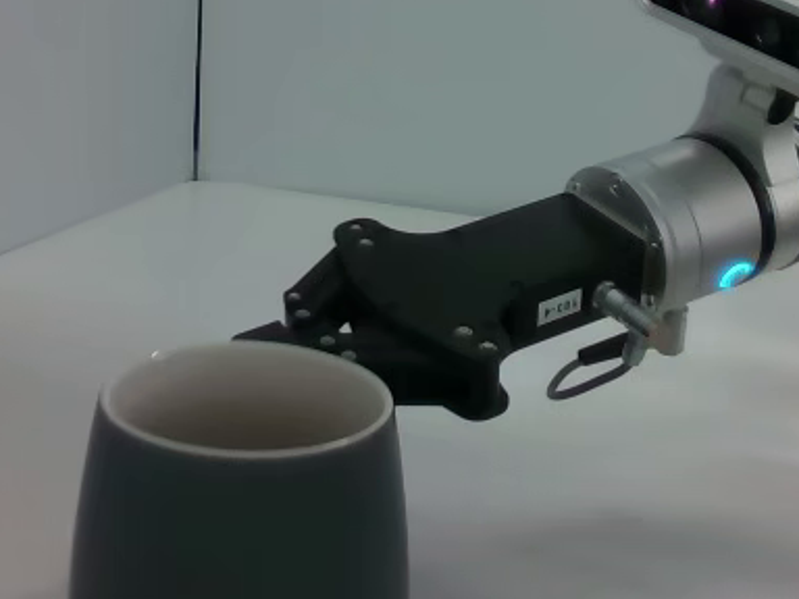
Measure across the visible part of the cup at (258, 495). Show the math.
Real span ~ 7.9 cm
Endpoints: (80, 495), (402, 495)
Apparent span = 402 - 80 = 322 px
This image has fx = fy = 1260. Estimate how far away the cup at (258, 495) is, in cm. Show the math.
Distance from the camera = focal length * real span / apparent span = 1260 * 7.9 / 322 = 30.9 cm
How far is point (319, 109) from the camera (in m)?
0.957
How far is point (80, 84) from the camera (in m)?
0.824
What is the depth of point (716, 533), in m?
0.464
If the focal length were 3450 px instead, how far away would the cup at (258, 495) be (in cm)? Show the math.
Distance from the camera = focal length * real span / apparent span = 3450 * 7.9 / 322 = 84.6 cm
